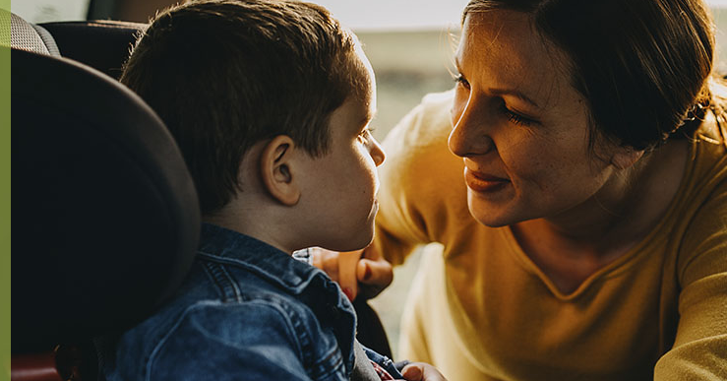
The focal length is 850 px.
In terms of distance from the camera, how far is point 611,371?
1.38m

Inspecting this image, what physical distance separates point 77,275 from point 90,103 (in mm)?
135

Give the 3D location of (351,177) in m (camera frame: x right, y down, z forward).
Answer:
(-0.01, -0.01, 0.97)

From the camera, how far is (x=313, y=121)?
36.4 inches

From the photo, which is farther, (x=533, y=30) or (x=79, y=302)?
(x=533, y=30)

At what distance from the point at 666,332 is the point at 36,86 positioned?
3.34 feet

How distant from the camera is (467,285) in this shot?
1.52 m

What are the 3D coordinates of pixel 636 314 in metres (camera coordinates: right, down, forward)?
(0.43, 0.20, 1.34)

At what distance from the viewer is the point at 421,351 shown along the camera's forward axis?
1.74m

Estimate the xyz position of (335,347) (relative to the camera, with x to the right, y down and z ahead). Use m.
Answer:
(-0.03, 0.16, 0.87)

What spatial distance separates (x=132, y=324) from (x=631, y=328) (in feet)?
2.90

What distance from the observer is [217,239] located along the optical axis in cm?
87

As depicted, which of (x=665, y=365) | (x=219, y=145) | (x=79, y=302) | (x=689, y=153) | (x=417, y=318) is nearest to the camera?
(x=79, y=302)

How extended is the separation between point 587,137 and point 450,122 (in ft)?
1.11

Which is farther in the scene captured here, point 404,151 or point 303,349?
point 404,151

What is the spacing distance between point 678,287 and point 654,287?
38 millimetres

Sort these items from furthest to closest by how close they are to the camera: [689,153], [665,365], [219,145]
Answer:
[689,153]
[665,365]
[219,145]

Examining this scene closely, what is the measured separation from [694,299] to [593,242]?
26 cm

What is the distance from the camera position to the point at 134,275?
0.69 m

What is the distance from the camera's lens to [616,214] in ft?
4.52

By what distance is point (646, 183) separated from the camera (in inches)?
53.2

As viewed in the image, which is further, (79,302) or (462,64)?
(462,64)

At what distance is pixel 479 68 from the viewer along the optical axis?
1.20 metres
